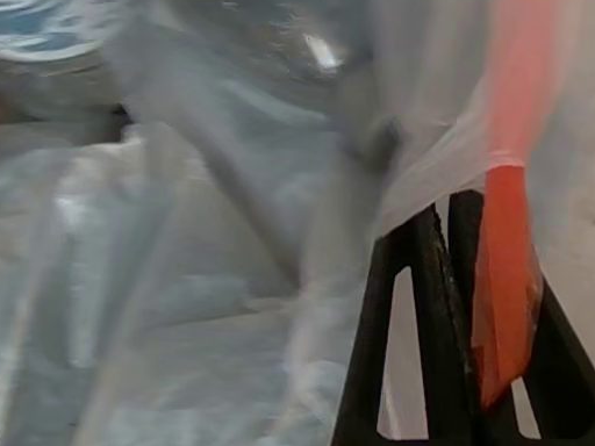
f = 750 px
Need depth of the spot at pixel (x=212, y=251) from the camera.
~0.21m
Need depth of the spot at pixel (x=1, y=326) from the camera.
~0.20m
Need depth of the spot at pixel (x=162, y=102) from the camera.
~0.23m
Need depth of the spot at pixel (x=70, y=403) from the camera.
~0.20m
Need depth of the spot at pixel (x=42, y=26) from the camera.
~0.21m
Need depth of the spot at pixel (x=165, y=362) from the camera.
~0.20m
